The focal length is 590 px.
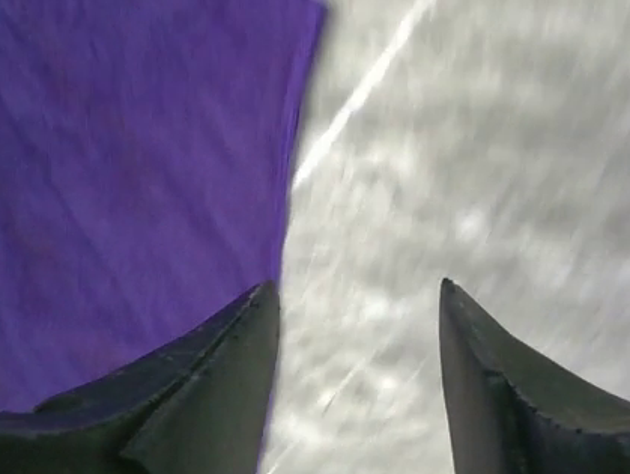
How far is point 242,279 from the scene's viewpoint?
0.261 meters

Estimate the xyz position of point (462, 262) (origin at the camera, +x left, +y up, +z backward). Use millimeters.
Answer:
(-63, -11, -249)

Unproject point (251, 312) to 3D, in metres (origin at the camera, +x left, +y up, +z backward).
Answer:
(0.012, -0.015, -0.122)

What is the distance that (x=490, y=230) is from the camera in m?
0.243

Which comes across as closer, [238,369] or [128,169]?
[238,369]

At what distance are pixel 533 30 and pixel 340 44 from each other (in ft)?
0.241

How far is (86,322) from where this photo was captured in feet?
0.907

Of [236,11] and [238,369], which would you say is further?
[236,11]

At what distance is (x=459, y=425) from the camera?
4.13 inches

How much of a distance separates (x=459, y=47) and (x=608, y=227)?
9.8 centimetres

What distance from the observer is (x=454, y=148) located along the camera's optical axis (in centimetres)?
23.3

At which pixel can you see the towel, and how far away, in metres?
(80, 164), 0.252 metres

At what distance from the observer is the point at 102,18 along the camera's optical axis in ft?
0.766

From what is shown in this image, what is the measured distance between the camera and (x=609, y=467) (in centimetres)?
4.4

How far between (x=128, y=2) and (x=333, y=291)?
0.463ft

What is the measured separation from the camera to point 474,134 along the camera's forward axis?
0.230m

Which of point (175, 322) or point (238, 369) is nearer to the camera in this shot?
point (238, 369)

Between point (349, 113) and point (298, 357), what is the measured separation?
11.3 centimetres
